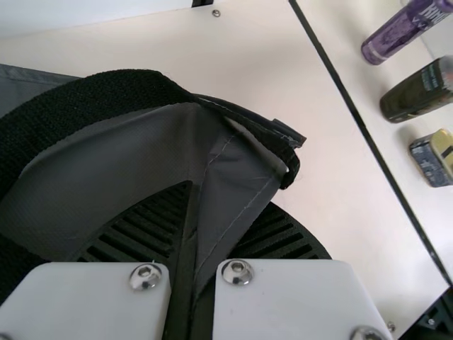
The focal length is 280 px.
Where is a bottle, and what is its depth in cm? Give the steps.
Location: (427, 90)
Edges: (413, 74), (429, 111)
Size in the image = √((429 − 413)² + (111 − 74)²) = 40 px
Real size ≈ 6.8 cm
Distance from the camera = focal length × real size / size in the image = 280 × 6.8 / 40 = 47.6 cm
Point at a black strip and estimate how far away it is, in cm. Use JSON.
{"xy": [392, 180], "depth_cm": 48.6}
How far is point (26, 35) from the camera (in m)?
0.350
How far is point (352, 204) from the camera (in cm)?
44.4
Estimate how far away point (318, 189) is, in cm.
43.0
